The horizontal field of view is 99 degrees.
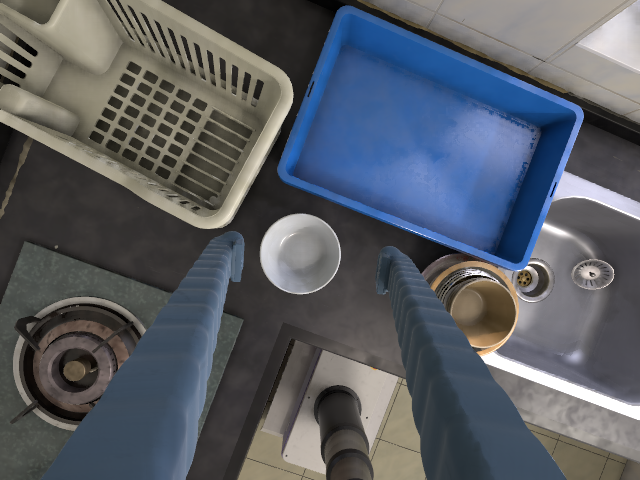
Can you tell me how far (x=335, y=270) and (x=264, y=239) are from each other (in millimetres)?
114

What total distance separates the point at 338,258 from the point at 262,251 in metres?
0.113

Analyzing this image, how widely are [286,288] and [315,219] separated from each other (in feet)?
0.366

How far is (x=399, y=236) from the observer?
0.536 metres

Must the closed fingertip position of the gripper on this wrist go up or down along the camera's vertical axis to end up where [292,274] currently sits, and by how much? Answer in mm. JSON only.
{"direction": "down", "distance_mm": 33}

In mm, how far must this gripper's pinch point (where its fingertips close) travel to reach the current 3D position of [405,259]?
99

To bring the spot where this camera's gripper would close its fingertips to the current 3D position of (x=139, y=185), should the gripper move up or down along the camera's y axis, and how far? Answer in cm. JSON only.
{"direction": "up", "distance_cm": 9.9}

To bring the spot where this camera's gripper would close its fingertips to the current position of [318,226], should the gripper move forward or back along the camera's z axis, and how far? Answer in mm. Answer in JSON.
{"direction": "forward", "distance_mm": 122}

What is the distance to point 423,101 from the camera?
529 mm

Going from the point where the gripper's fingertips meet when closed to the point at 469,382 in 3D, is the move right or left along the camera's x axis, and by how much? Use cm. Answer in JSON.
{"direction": "right", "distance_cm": 5.8}

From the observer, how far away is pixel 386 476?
1.396m

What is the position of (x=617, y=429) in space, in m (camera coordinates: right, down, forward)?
(0.616, 0.393, 0.570)

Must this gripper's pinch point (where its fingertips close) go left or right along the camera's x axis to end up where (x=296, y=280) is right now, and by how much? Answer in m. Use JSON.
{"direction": "left", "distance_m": 0.027}

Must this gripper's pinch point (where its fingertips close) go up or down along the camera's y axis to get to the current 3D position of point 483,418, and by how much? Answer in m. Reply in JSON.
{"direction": "down", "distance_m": 0.026}

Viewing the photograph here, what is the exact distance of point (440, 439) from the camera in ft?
0.259

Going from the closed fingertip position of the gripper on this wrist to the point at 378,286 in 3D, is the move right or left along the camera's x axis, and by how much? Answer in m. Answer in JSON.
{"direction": "right", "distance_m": 0.067}

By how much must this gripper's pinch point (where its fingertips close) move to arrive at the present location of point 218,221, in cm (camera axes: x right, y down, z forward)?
(-13.2, -4.9, 8.2)

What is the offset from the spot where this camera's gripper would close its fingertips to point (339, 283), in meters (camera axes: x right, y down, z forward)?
(0.047, 0.061, 0.229)

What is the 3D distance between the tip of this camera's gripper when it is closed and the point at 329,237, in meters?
0.126

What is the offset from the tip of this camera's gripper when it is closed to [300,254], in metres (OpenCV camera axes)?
(-0.022, 0.001, 0.146)
